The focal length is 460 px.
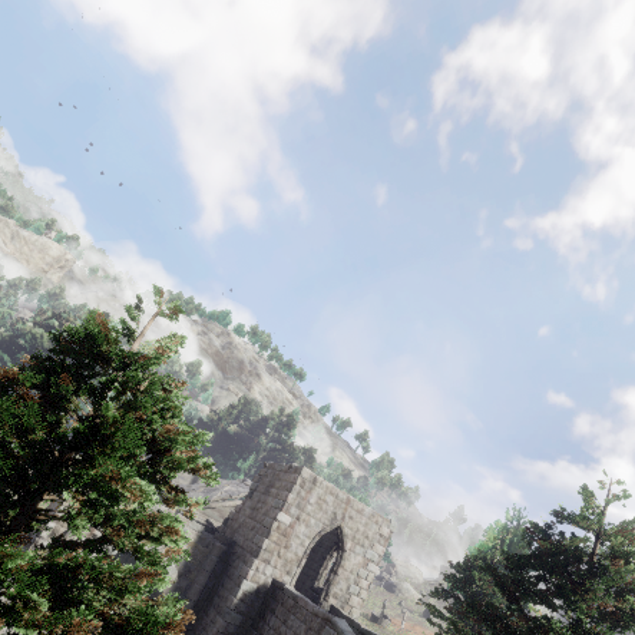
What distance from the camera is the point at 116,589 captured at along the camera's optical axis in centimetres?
581

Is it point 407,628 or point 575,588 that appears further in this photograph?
point 407,628

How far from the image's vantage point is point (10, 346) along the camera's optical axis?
143ft

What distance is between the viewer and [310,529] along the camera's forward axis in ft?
63.1

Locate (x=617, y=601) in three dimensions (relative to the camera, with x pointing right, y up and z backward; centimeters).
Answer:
(850, -810, -1161)

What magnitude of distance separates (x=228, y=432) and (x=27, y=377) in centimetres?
5072

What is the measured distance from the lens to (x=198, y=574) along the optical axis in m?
19.0

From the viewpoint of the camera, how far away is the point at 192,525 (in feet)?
63.7

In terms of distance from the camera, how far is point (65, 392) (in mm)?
7413

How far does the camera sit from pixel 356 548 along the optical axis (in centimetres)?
2004

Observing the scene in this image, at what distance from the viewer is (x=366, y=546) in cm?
2030

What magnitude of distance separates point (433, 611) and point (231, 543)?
388 inches

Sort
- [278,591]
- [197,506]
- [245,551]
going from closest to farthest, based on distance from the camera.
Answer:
[197,506], [278,591], [245,551]

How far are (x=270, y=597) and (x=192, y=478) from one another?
25.9m

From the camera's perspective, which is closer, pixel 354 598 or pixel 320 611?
pixel 320 611

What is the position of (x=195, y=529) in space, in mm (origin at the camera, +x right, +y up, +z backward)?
(-5317, -9462, -19439)

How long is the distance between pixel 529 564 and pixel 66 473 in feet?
40.5

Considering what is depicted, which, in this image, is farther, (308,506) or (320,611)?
(308,506)

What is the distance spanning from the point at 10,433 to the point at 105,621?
9.61ft

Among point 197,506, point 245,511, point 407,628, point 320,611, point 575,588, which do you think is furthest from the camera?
point 407,628

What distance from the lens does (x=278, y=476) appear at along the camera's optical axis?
21.1m

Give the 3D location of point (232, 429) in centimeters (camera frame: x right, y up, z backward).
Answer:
(-1026, -1424, -5568)

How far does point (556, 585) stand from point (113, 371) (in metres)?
12.9
